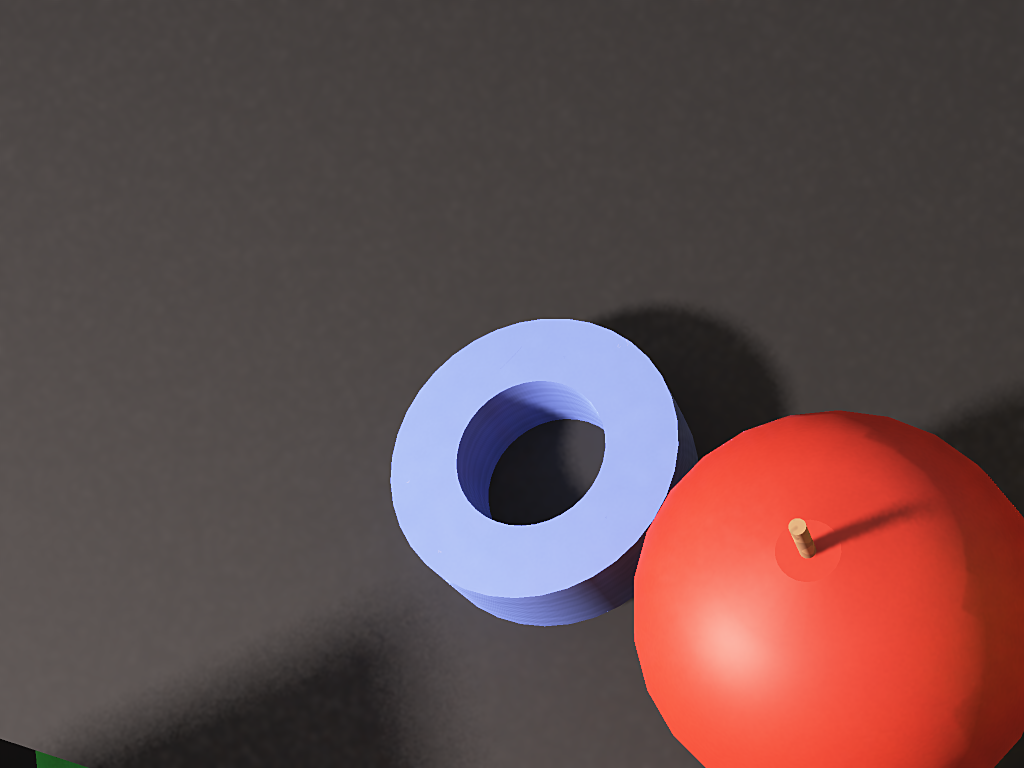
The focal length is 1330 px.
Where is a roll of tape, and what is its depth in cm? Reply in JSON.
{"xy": [492, 416], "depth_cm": 28.3}
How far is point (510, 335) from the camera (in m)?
0.284
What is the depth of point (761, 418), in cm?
27.7
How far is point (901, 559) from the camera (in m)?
0.193
